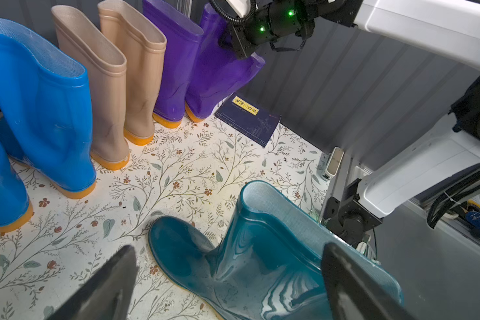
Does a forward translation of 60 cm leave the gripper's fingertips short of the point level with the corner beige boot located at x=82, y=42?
no
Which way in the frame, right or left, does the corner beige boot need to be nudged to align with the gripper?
right
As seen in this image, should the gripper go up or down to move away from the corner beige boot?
down
